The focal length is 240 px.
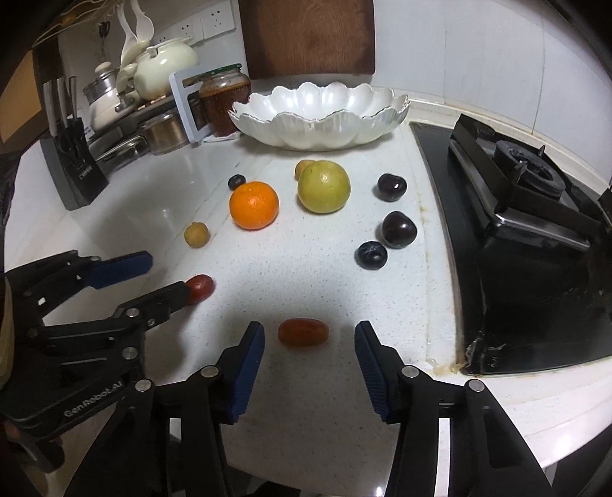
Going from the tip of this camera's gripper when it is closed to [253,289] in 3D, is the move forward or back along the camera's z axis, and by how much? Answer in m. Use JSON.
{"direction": "forward", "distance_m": 0.040}

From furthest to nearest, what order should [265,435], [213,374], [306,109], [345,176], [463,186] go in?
[306,109]
[463,186]
[345,176]
[265,435]
[213,374]

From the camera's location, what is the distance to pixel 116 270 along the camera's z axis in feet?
0.397

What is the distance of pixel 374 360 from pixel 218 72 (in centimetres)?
46.6

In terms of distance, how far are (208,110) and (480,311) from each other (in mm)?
496

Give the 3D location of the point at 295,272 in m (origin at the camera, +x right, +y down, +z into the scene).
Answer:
(-0.010, 0.007, 0.175)

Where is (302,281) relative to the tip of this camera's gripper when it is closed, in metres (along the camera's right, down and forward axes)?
(-0.006, -0.023, 0.040)

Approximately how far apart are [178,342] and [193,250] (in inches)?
3.56

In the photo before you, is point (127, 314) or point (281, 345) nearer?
point (127, 314)

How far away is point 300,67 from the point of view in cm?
35.6

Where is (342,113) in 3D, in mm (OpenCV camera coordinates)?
(36, -158, 213)

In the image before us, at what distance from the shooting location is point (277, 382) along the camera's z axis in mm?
125

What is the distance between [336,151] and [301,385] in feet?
0.941

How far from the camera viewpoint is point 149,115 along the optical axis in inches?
13.09

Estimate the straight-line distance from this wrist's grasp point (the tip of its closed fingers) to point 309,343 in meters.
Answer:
0.010

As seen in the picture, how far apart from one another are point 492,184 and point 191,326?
0.988ft

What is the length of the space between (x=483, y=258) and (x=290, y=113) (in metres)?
0.235

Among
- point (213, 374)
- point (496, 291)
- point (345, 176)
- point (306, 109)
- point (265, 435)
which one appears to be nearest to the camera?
point (213, 374)

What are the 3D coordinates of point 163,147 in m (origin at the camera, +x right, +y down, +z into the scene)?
(-0.321, -0.254, 0.404)

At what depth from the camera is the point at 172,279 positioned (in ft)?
0.603

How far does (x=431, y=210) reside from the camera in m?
0.207

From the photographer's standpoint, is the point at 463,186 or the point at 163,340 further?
the point at 463,186

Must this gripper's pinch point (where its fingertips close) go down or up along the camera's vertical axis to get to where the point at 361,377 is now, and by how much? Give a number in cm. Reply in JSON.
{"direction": "down", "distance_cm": 2.9}

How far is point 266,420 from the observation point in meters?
0.110

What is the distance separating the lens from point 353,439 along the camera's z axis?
99 mm

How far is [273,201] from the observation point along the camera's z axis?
19.6 centimetres

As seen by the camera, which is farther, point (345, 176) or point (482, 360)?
point (345, 176)
